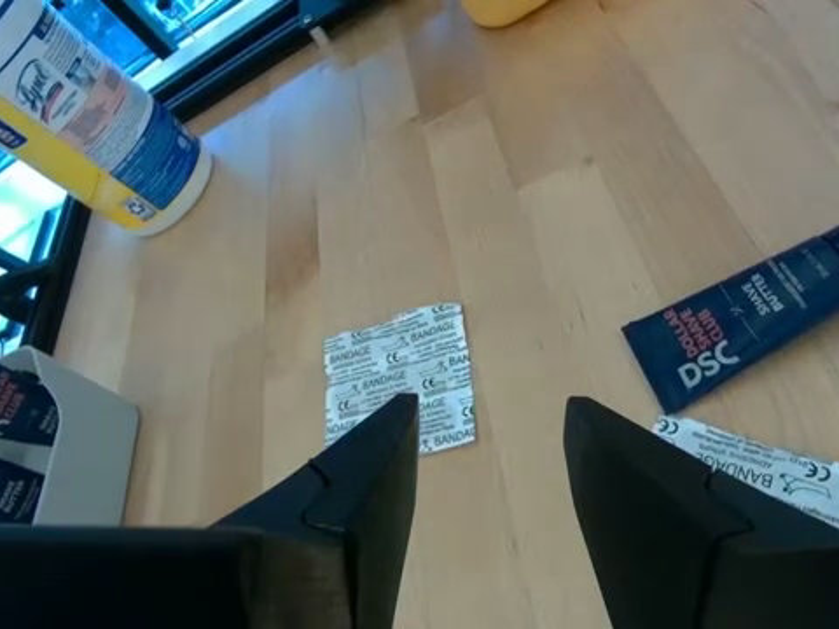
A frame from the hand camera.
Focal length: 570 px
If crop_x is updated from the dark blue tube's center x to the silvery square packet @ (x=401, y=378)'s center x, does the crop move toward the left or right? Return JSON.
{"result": "left"}
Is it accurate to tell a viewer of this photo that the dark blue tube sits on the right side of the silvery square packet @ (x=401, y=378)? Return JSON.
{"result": "yes"}
